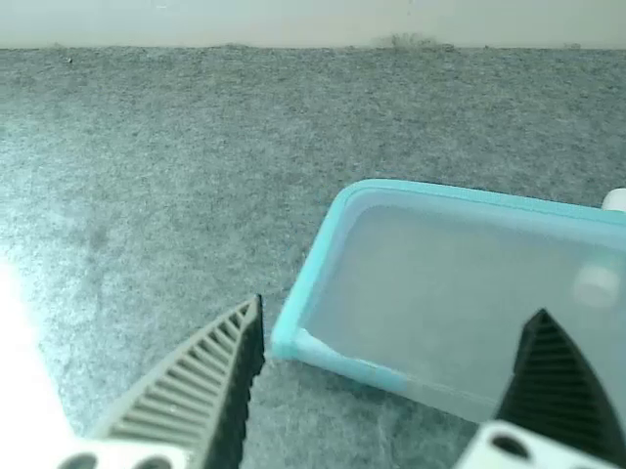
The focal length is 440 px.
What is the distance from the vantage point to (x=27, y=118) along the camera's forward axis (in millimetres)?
341

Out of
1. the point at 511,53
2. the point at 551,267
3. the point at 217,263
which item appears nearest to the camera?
the point at 551,267

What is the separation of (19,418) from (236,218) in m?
0.15

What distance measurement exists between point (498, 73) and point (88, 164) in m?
0.32

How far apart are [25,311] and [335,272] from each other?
6.70 inches

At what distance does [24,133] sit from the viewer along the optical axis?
0.33 meters

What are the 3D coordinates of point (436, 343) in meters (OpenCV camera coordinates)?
(0.048, 0.041, 0.172)

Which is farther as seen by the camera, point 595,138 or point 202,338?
point 595,138

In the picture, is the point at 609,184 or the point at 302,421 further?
the point at 609,184

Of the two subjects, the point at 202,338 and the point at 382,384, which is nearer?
the point at 202,338

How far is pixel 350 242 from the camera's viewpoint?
255mm

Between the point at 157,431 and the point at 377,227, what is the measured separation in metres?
0.20

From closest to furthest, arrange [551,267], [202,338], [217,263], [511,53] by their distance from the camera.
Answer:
[202,338] → [551,267] → [217,263] → [511,53]

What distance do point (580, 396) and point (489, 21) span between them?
1.248ft

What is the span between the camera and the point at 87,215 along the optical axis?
282 millimetres

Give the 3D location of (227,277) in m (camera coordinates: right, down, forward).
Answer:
(-0.049, 0.022, 0.251)

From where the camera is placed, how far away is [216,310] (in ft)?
0.78

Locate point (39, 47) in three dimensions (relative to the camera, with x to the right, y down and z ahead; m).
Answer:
(-0.254, -0.177, 0.410)

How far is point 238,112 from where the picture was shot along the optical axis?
1.106 ft

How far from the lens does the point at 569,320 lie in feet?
0.57

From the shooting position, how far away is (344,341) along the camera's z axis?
0.22 metres

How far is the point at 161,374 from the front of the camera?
77 millimetres

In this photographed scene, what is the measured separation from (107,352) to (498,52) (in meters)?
0.36
